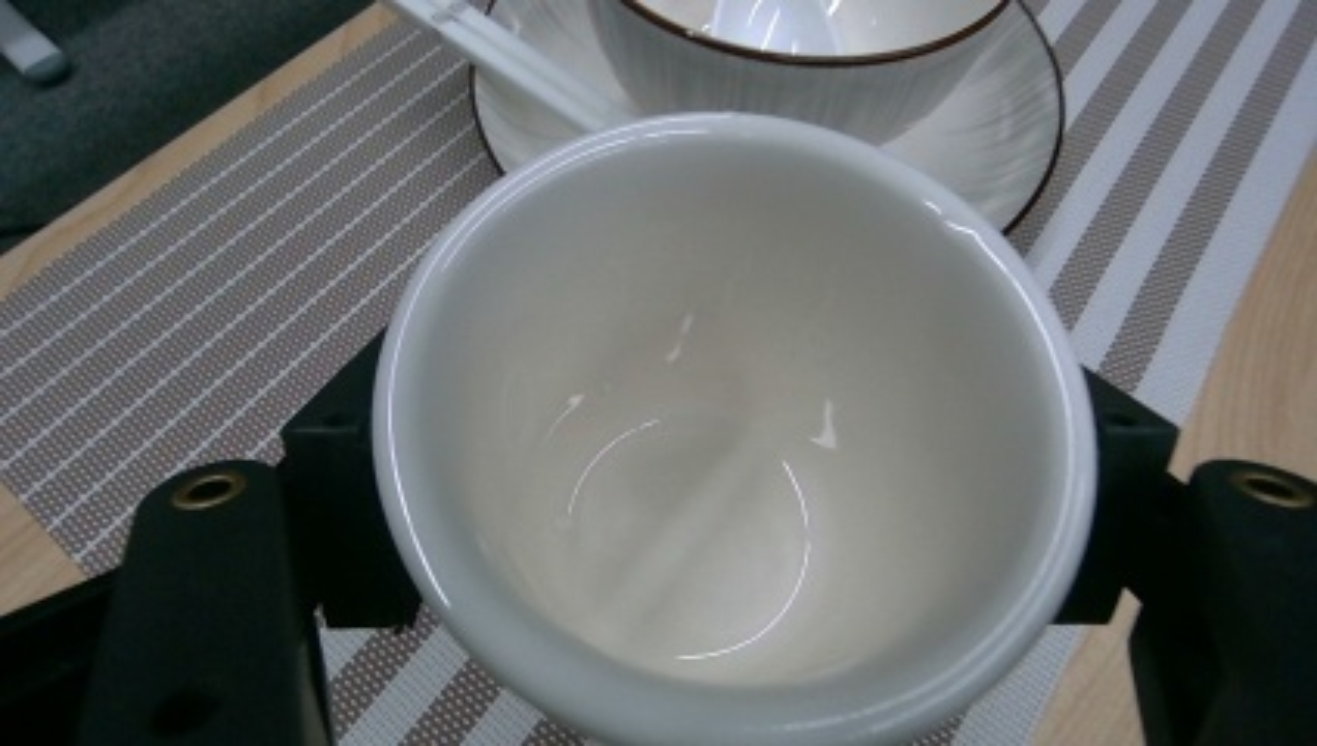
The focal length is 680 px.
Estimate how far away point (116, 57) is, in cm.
116.9
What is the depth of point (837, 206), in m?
0.09
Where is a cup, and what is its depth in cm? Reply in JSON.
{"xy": [865, 60], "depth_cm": 15.0}
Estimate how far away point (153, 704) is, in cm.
4.9
